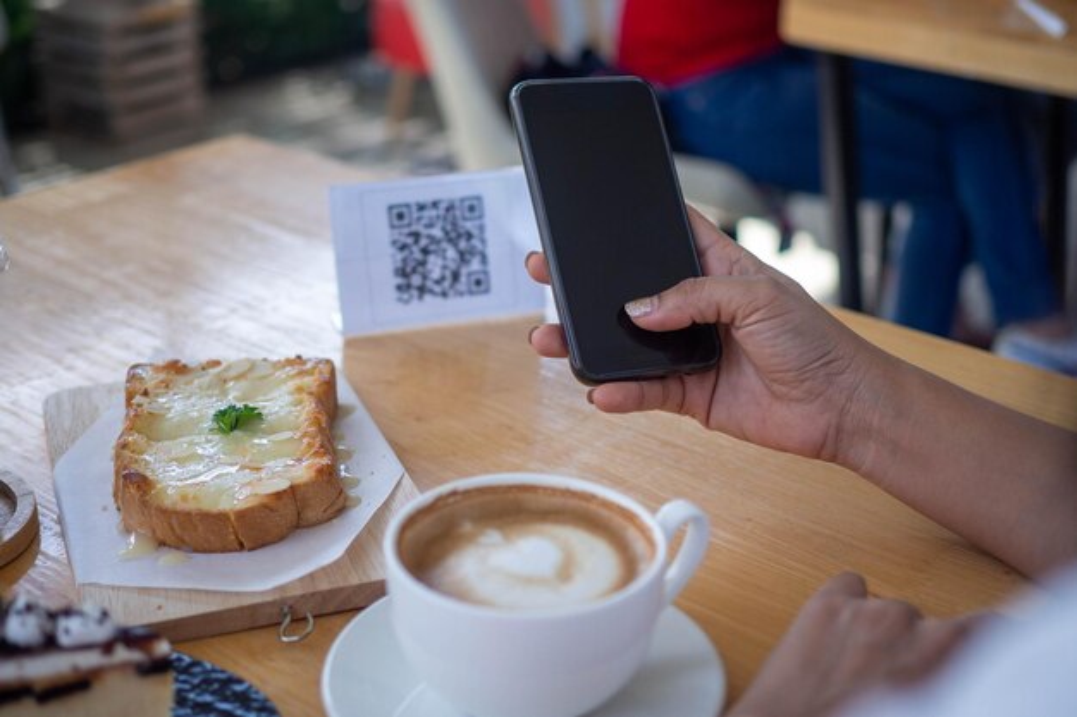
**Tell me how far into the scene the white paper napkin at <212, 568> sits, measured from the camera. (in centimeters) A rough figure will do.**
93 centimeters

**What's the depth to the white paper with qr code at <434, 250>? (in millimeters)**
1199 millimeters

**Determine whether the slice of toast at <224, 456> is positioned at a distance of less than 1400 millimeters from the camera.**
Yes

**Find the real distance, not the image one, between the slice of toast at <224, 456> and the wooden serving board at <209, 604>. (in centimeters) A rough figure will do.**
10 centimeters

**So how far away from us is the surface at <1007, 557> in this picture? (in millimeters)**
962 millimeters

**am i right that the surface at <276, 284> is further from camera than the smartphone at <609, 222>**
Yes

